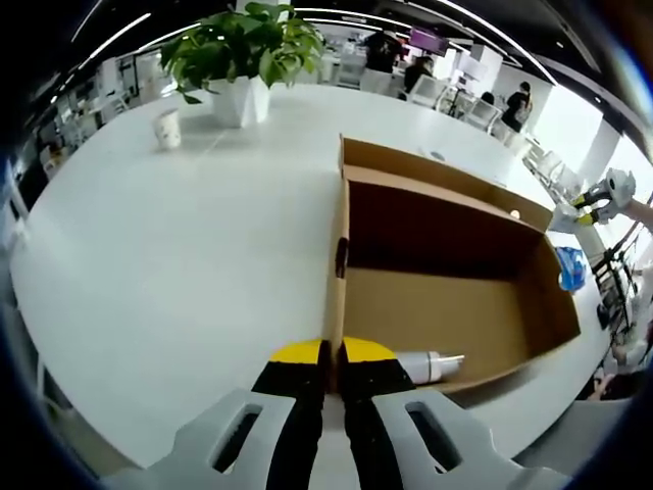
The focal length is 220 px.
(1) Along the optical axis, what's the offset from the spot at pixel (209, 389) to the spot at pixel (377, 292)? Give it in cm. Roughly is fine.
Solution: 8 cm.
(2) Would you say the white desk seen at (184, 255) is behind the spot at pixel (301, 144), depth-wise, from the camera's view?
Solution: no
(3) Need depth of the spot at pixel (406, 212) from the camera. Give it in cm. Roughly is fine.
Solution: 18 cm.
(4) Checking: how far is the spot at pixel (216, 109) from my camera right now? Give it in cm. Roughly is fine.
Solution: It's 37 cm away.
(5) Could you estimate how far the spot at pixel (439, 246) is from the camera? Give it in cm. Roughly is fine.
Solution: Roughly 22 cm from the viewpoint.
(6) Does the spot at pixel (285, 240) fall at a range of less than 20 cm from the camera?
Solution: no
